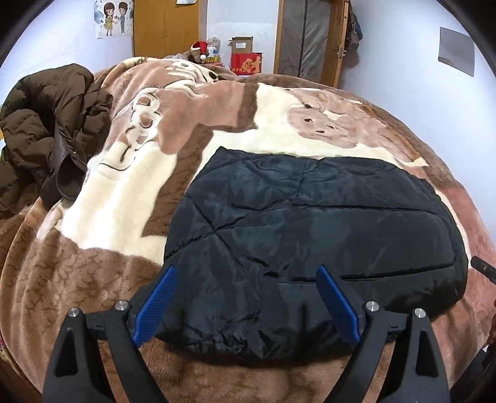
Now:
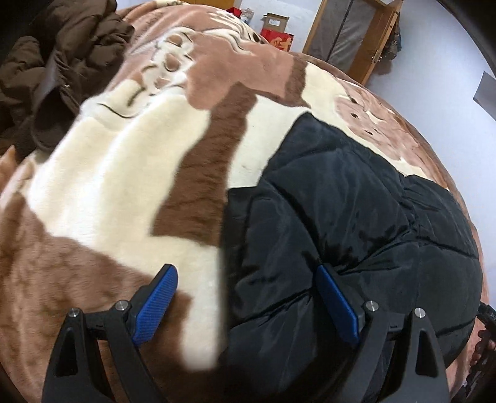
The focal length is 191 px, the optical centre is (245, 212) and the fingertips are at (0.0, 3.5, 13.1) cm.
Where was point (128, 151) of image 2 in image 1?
[125, 194]
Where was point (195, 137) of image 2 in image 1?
[166, 176]
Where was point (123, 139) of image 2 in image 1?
[121, 186]
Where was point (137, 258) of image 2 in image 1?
[134, 250]
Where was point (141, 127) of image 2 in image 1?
[131, 176]
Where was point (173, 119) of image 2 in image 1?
[151, 166]
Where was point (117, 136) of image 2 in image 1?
[117, 185]
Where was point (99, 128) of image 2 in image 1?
[104, 180]
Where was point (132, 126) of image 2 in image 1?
[125, 177]
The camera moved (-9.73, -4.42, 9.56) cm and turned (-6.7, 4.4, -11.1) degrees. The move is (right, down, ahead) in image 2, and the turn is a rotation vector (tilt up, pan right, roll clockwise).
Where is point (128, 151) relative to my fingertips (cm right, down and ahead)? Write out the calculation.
In image 1: (125, 194)
Lens distortion: too large to triangulate
Estimated depth ≈ 18.8 cm
Right of the camera ≈ -13.9 cm
Down from the camera ≈ -7.2 cm
Offset = (right, down, depth) - fingertips = (-13.9, -7.2, 18.8) - (0.0, 3.5, 13.1) = (-13.9, -10.7, 5.7) cm
Between the fingers? no
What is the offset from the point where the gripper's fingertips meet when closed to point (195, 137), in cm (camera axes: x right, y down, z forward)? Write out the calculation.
In image 1: (166, 176)
Lens distortion: too large to triangulate
Estimated depth ≈ 23.7 cm
Right of the camera ≈ -6.7 cm
Down from the camera ≈ -10.1 cm
Offset = (right, down, depth) - fingertips = (-6.7, -10.1, 23.7) - (0.0, 3.5, 13.1) = (-6.7, -13.6, 10.6) cm
Between the fingers? no
